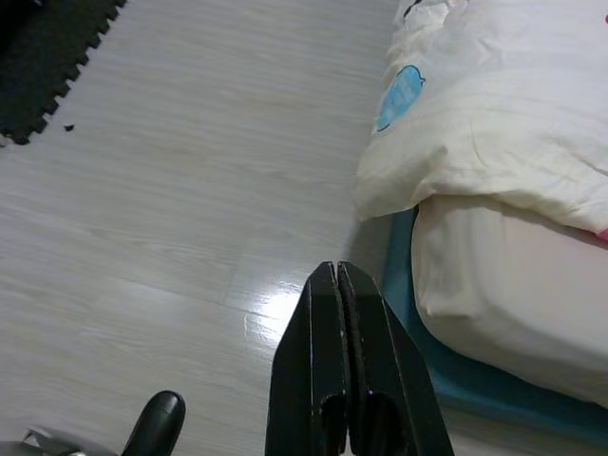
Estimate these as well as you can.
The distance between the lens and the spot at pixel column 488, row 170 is 34.8 centimeters.
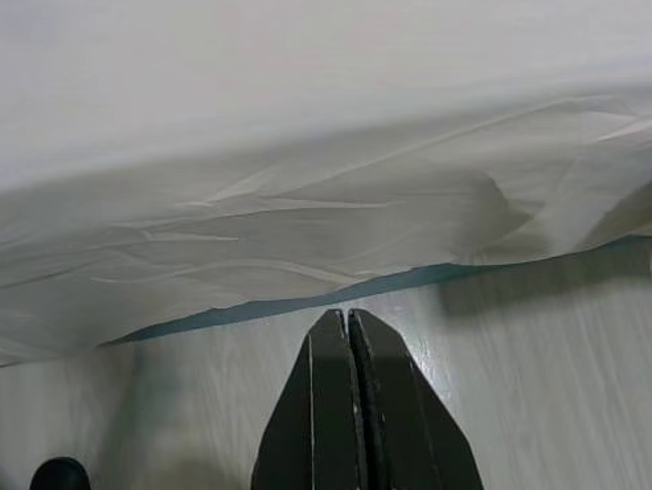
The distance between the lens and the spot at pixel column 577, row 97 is 28.8 centimeters.
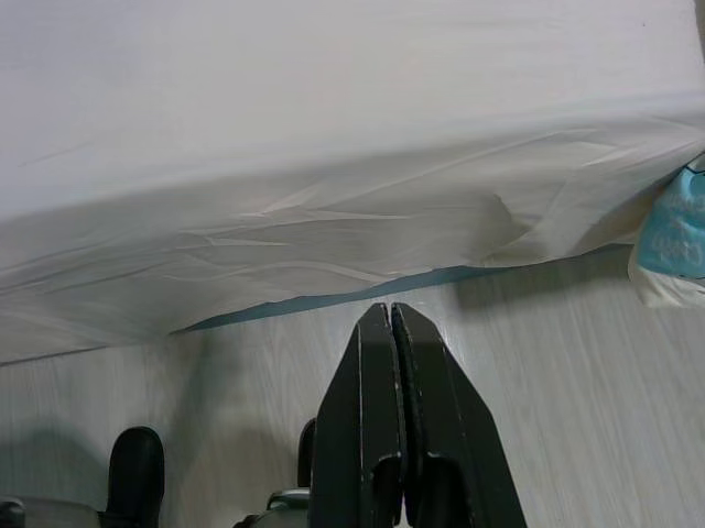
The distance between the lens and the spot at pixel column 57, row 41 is 27.5 centimeters.
